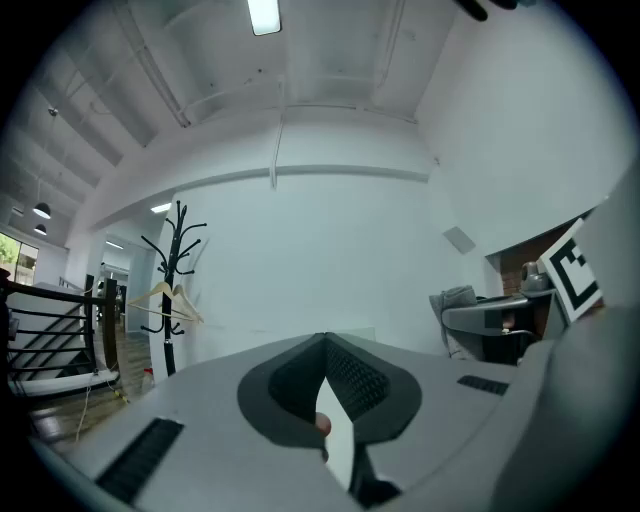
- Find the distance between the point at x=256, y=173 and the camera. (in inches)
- Close to 40.1 in.
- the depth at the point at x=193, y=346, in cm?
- Roughly 73.7 cm.
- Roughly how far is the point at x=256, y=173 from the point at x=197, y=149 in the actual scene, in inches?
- Estimated: 37.2 in.
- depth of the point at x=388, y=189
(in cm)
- 101.6 cm or so.
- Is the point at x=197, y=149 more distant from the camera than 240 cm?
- No.
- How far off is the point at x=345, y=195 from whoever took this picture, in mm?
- Close to 996 mm.
